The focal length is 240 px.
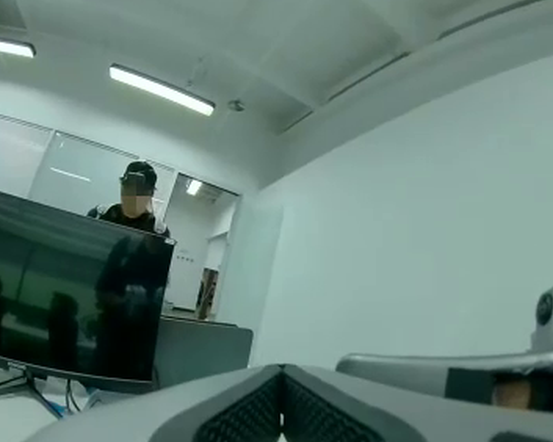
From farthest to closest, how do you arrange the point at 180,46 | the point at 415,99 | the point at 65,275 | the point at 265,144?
the point at 265,144 → the point at 180,46 → the point at 415,99 → the point at 65,275

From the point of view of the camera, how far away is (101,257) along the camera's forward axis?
1.507 ft

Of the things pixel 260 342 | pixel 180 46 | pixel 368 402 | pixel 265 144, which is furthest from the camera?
pixel 265 144

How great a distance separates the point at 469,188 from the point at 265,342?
81.42 inches

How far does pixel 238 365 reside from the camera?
659 mm

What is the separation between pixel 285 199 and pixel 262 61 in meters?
1.392

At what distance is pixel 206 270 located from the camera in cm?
330.4

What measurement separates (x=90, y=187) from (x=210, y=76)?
6.737 ft

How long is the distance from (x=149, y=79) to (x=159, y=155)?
3.184 ft

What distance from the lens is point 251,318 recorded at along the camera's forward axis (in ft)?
8.072

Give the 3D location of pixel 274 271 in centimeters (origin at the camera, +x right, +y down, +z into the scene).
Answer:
(-1.7, 51.6, 235.3)

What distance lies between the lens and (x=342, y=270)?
1600mm

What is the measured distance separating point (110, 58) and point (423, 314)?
4.265m

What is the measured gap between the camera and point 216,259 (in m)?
3.251

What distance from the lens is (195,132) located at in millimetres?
3062

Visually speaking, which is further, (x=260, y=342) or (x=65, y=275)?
(x=260, y=342)

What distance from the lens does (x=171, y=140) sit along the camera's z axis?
289.9 centimetres

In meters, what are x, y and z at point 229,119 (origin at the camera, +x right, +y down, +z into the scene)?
(-0.676, -1.468, 3.311)

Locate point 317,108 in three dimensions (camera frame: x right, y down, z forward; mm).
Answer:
(504, -1428, 2873)

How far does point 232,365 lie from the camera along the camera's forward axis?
65.0 cm

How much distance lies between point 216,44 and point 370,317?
9.742 feet

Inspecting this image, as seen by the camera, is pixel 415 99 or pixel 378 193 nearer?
pixel 378 193

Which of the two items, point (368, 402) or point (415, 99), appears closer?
point (368, 402)
